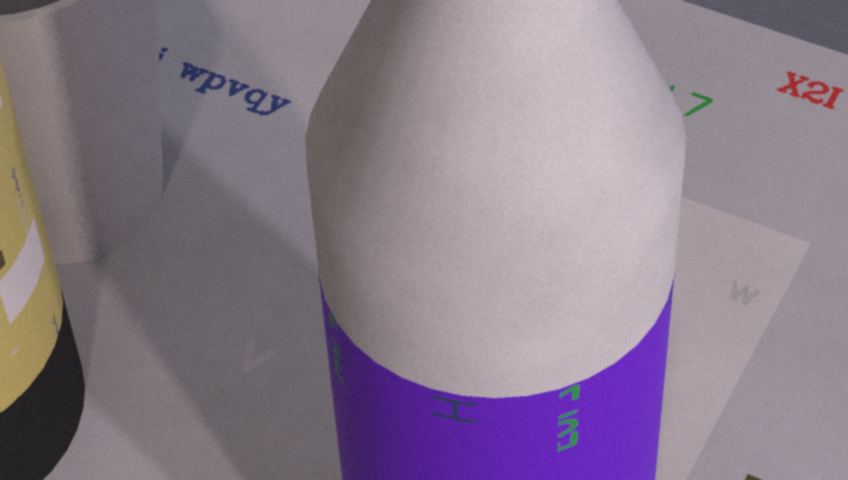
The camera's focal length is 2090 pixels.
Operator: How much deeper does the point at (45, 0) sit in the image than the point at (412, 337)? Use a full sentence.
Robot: The front-to-back separation from the point at (412, 337) back to the point at (45, 0) is 22.8 centimetres.
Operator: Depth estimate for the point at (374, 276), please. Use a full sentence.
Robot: From the lens, the point at (374, 276) is about 40.5 centimetres away.
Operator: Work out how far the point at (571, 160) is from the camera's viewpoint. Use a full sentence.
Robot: The point at (571, 160) is at a depth of 38.5 centimetres.
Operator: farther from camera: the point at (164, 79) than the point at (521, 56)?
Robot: Yes
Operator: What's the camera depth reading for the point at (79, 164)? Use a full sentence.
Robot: The distance from the camera to the point at (79, 164) comes out to 60.4 centimetres.
